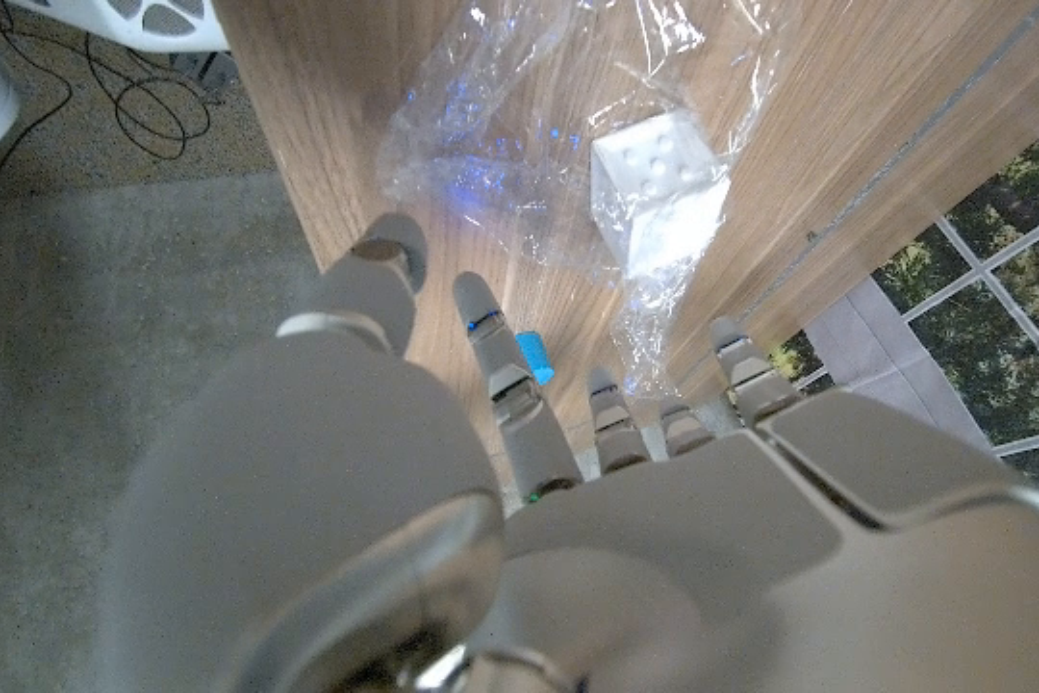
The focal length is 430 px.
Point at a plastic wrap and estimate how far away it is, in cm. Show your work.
Pixel: (549, 74)
Endpoints: (408, 92), (720, 202)
Size in the image = sqrt((720 - 408)**2 + (202 - 92)**2) = 331 px
Real size ~ 15.0 cm
Distance = focal length * real size / size in the image = 430 * 15.0 / 331 = 19.5 cm
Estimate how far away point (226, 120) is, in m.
0.94
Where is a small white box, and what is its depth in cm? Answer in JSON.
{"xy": [660, 183], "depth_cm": 20.9}
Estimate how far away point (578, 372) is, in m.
0.51
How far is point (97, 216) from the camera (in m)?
0.91
